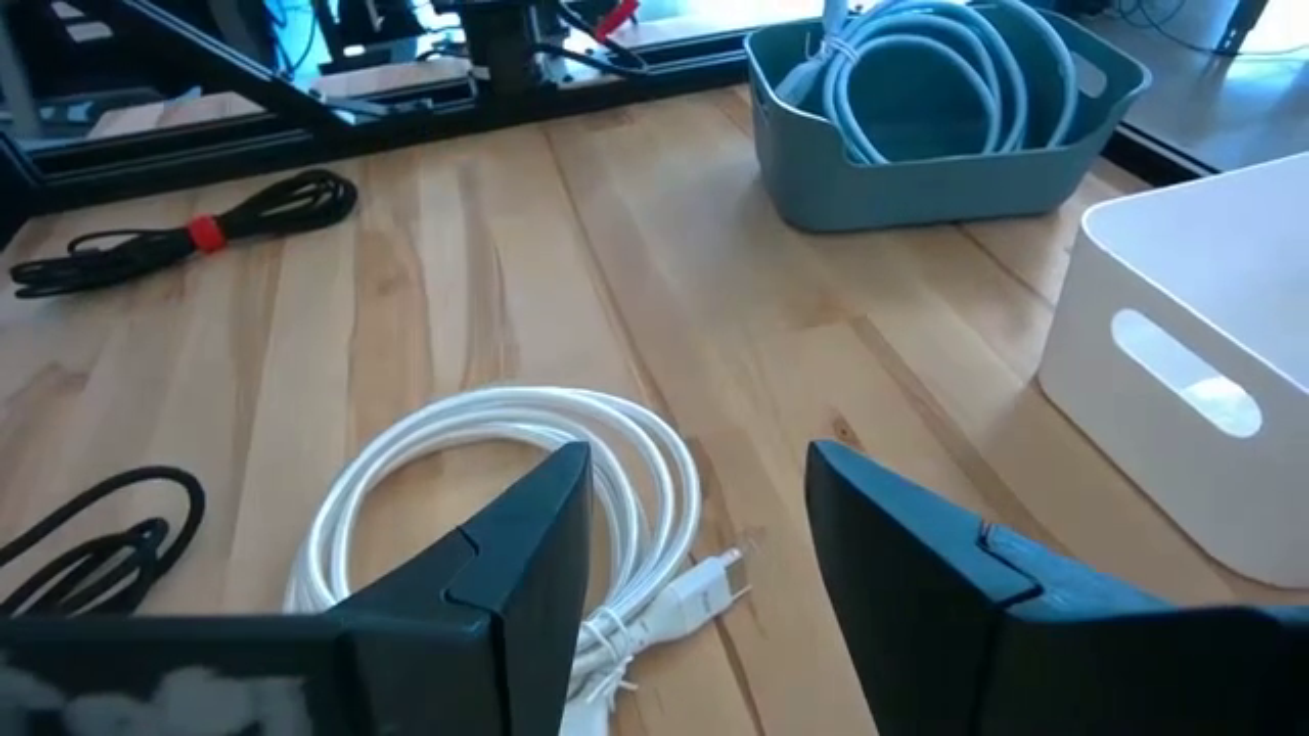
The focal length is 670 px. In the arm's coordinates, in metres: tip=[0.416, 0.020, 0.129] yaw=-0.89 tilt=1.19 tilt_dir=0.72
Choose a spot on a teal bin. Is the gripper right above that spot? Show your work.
Teal bin: at (931, 103)
Spot straight below the gripper: below the picture
Error right in the picture ≈ 0.176 m
Error up in the picture ≈ 0.397 m
Picture right, in the arm's axes = (cos(yaw), sin(yaw)) = (cos(-0.89), sin(-0.89)) = (0.629, -0.777)
Picture up, in the arm's axes = (-sin(yaw), cos(yaw)) = (0.777, 0.629)
Move = error right · picture right + error up · picture up = 0.176 · (0.629, -0.777) + 0.397 · (0.777, 0.629) = (0.419, 0.113) m
New position = tip + move = (0.416, 0.020) + (0.419, 0.113) = (0.835, 0.133) m
Distance to move = √(0.419² + 0.113²) = 0.434 m
Lined up (within 0.02 m)? 0.434 ≥ 0.02, so no
